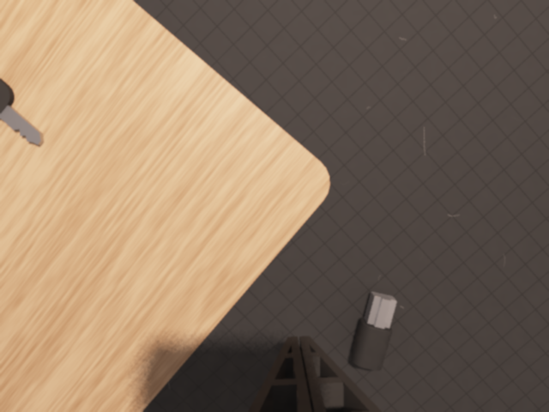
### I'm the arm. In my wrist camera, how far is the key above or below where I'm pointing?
Offset is 0.105 m up.

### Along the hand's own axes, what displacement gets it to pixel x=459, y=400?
Go 0.091 m right, 0.046 m down and 0.035 m forward.

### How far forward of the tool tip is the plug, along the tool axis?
Estimated 0.021 m.

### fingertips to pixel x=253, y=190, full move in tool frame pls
Estimate: 0.021 m left, 0.069 m up and 0.034 m forward.

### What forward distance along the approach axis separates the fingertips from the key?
0.032 m.

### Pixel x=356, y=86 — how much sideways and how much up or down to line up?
Just 0.030 m right and 0.121 m up.

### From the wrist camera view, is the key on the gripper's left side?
yes

